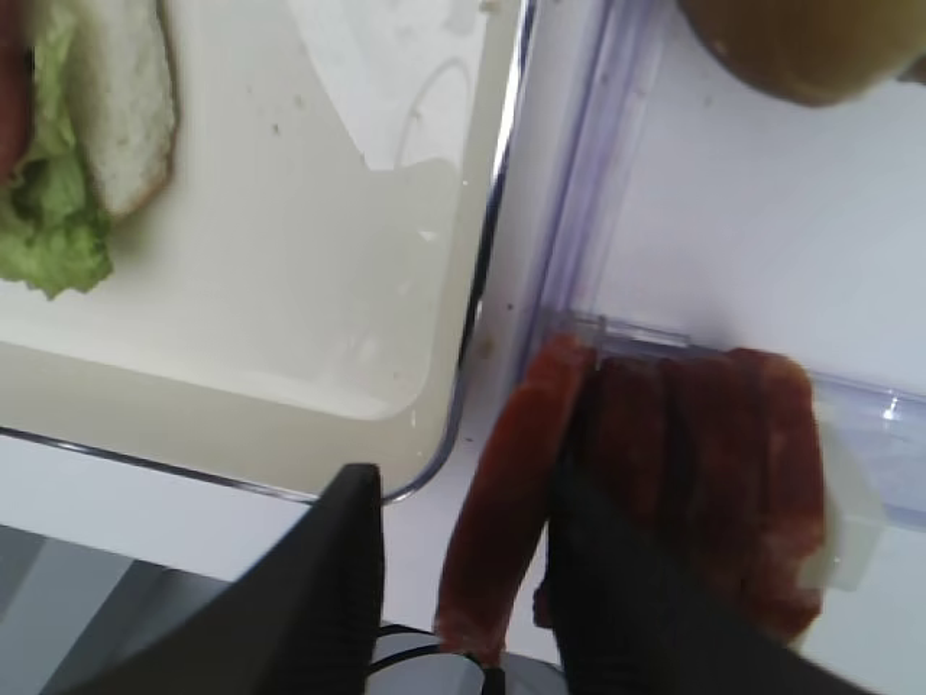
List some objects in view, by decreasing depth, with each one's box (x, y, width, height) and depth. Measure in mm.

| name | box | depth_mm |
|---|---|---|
| white tray | [0, 0, 519, 494] | 179 |
| clear plastic container | [525, 0, 401, 588] | 157 |
| green lettuce | [0, 3, 111, 295] | 154 |
| bread slice | [51, 0, 126, 219] | 148 |
| brown round food | [680, 0, 246, 106] | 83 |

